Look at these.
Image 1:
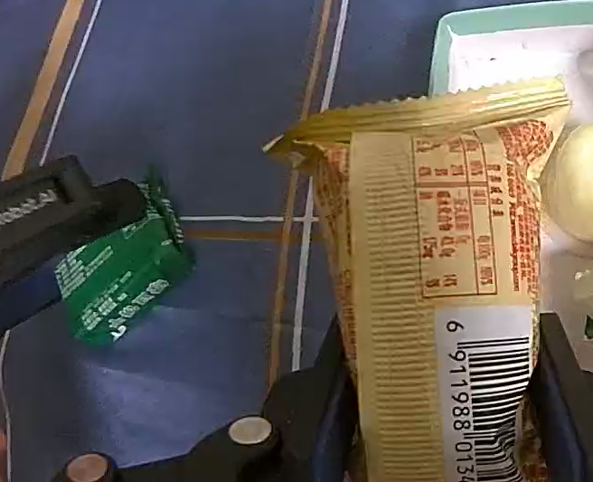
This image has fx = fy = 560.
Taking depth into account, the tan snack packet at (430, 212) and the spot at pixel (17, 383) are 295 mm apart.
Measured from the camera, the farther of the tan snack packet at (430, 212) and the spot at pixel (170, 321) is the spot at pixel (170, 321).
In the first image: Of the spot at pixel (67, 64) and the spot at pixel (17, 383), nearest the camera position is the spot at pixel (17, 383).
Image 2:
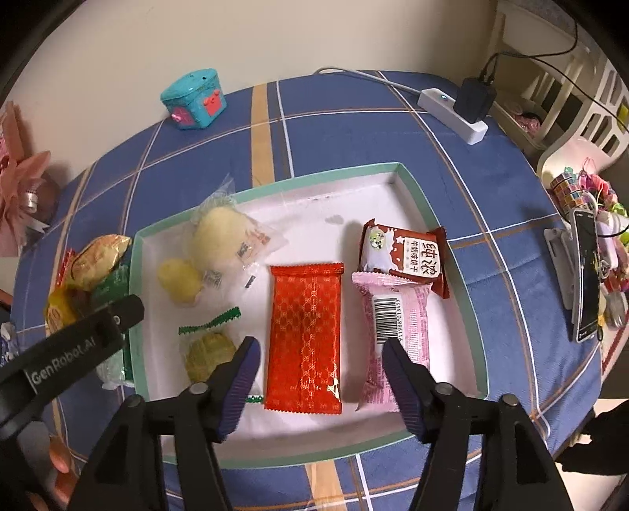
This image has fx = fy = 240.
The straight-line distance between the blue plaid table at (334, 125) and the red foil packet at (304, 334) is 261 mm.
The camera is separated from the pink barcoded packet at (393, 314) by 156 mm.
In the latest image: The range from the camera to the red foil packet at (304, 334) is 180 mm.
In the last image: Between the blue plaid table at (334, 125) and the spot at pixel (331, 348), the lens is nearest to the spot at pixel (331, 348).
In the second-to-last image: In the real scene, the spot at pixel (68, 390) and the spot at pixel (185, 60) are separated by 184 mm, point to point.
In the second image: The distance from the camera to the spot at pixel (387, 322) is 155 mm.
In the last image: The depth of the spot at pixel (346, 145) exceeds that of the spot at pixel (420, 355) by 112 mm.
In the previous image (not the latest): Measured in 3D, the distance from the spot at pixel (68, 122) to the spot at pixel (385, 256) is 294 mm.
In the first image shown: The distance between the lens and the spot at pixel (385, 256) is 91 mm.
